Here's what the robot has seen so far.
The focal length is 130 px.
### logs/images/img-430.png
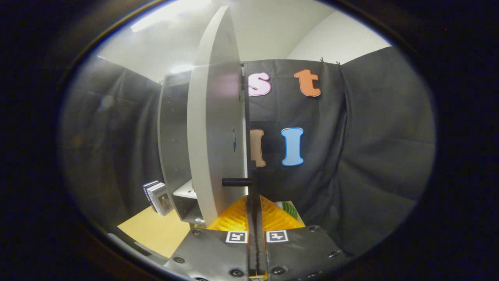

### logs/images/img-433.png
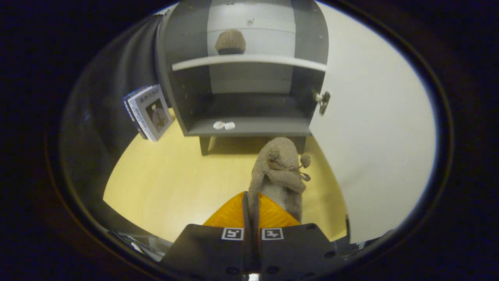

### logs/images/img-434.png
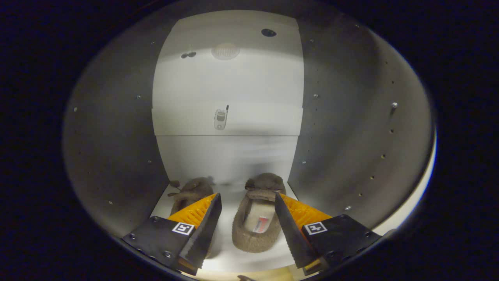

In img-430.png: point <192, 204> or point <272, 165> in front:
point <192, 204>
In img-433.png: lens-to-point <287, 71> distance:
46.0 centimeters
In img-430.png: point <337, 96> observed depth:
72.1 centimeters
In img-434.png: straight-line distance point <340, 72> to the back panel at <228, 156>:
29.4 centimeters
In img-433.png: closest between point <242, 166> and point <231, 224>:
point <231, 224>
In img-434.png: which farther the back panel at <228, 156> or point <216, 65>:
the back panel at <228, 156>
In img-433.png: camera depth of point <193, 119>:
34.3 centimeters
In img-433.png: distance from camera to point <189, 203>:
28.9 centimeters
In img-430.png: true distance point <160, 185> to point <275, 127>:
93.7 centimeters
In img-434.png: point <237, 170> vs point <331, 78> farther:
point <237, 170>
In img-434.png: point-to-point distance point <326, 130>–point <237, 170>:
22.5 centimeters
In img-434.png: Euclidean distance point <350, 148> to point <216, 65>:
29.4 centimeters
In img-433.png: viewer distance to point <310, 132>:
32.1 centimeters
